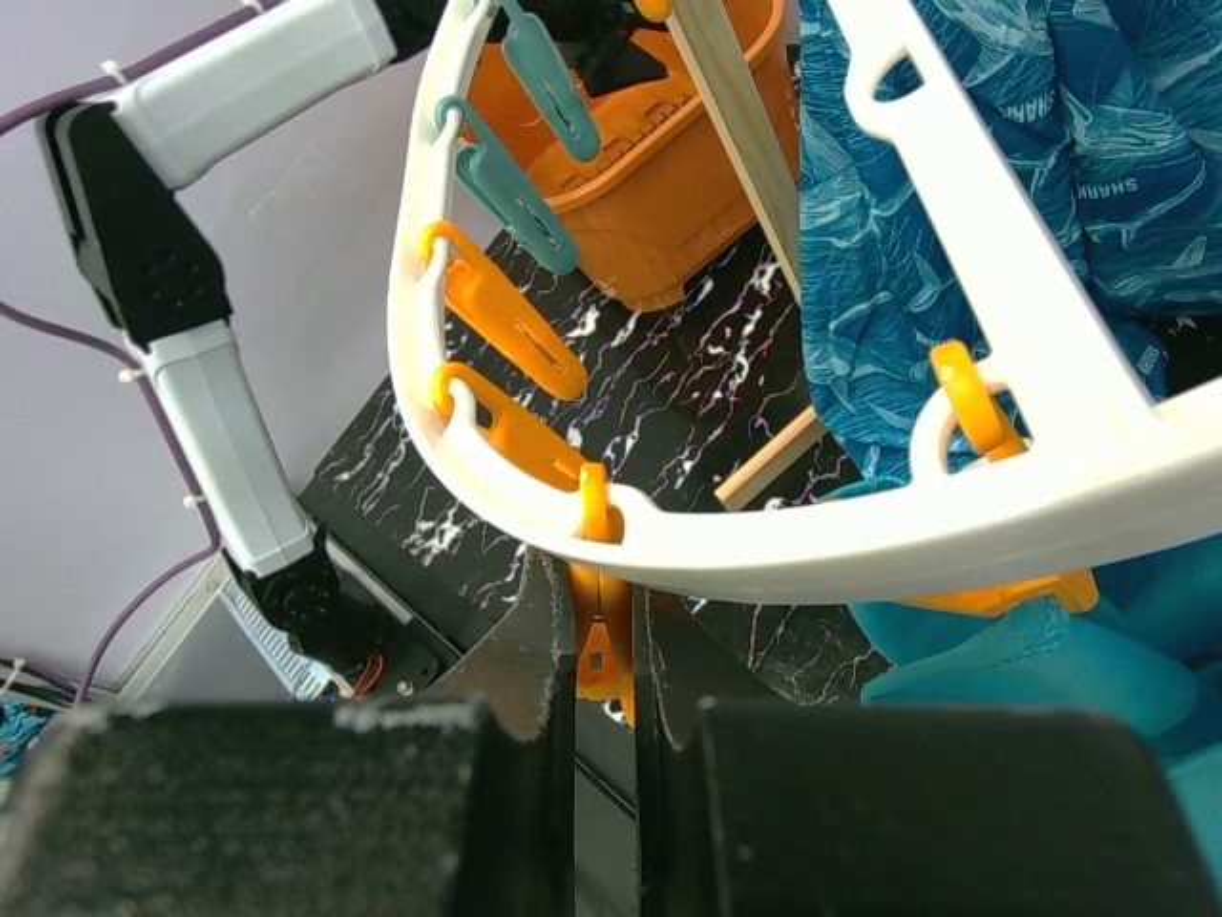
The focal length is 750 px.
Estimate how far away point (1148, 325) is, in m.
0.473
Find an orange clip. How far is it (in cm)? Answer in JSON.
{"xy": [482, 295], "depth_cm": 20.9}
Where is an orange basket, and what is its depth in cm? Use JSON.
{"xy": [652, 211], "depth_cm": 61.9}
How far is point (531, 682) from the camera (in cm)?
8.3
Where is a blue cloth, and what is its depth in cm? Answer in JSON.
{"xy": [1096, 94], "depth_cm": 30.3}
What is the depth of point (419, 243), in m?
0.202
